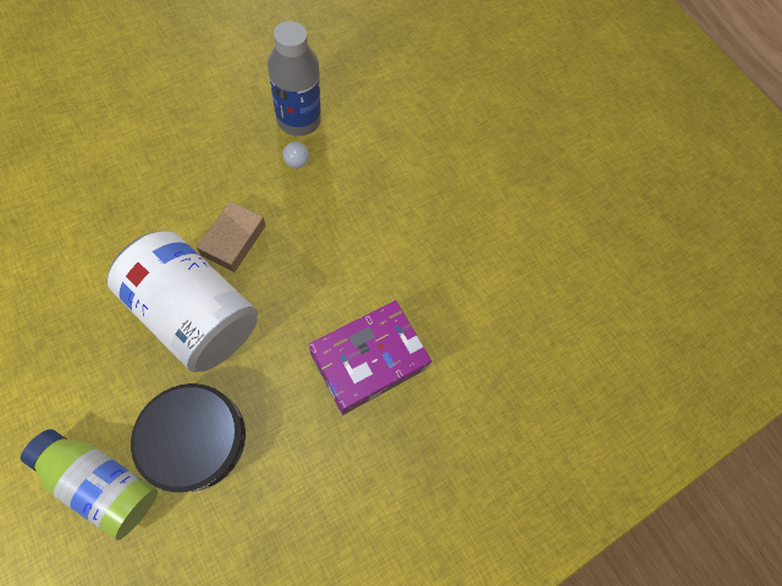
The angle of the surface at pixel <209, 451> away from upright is 90°.
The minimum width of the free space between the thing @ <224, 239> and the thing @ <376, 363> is 11.1 centimeters.
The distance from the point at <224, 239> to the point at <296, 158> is 11.4 centimeters.
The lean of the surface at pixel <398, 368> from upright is 90°.
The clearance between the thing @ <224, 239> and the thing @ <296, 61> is 11.0 centimeters.
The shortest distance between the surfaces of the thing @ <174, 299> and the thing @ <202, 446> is 1.0 centimeters.
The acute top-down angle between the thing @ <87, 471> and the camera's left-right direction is 31°.
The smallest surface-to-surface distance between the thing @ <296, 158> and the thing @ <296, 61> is 2.1 centimeters.
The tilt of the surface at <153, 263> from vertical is 87°.
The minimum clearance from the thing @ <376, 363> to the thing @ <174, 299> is 5.2 centimeters.
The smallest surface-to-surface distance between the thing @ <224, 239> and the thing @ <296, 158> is 6.8 centimeters.
